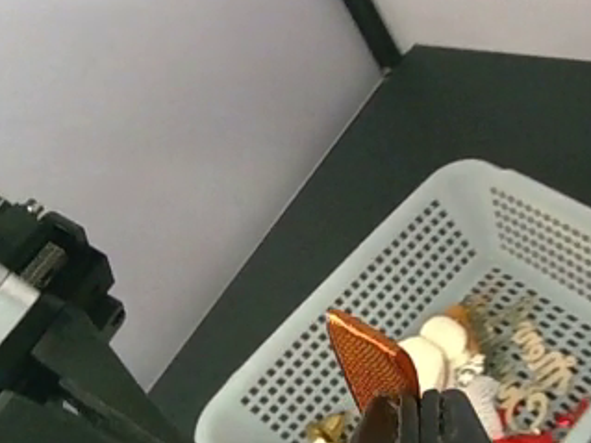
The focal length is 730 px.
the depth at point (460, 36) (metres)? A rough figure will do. 0.92 m
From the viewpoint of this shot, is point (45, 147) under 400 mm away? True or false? false
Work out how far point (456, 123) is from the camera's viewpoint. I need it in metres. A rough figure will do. 0.85 m
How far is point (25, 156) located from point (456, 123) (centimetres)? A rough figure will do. 47 cm
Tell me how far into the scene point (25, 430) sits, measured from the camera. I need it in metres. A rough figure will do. 0.24 m
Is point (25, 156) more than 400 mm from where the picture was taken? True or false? true
